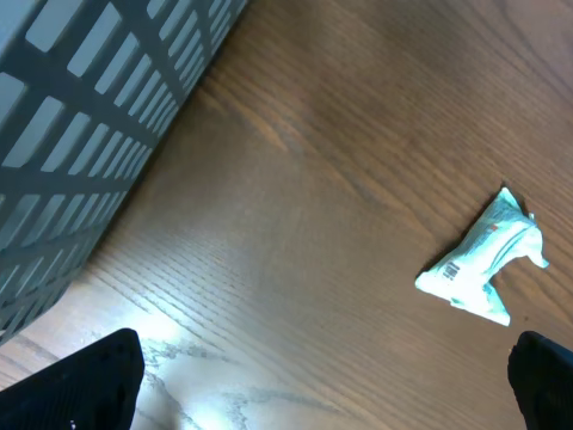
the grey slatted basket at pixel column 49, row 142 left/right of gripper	left
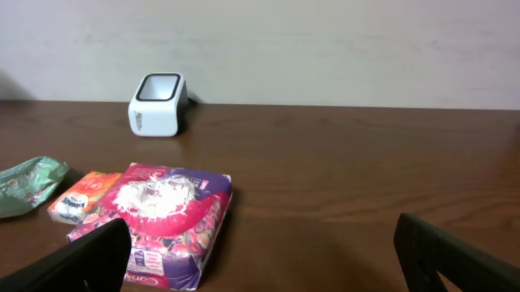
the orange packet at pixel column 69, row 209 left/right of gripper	left
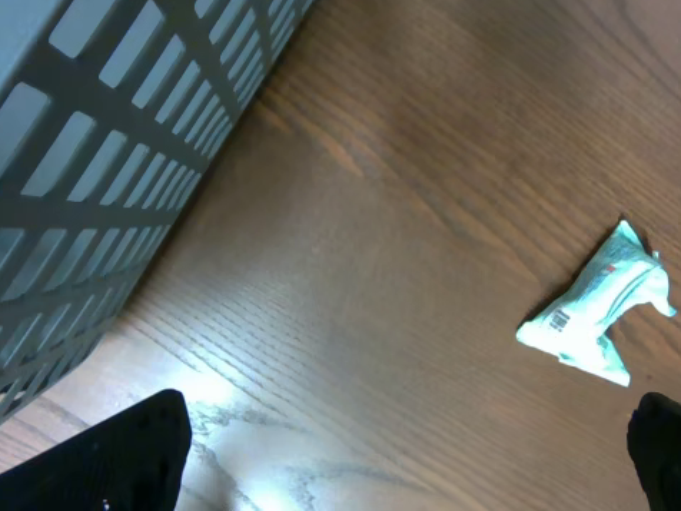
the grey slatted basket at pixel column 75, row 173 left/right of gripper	left
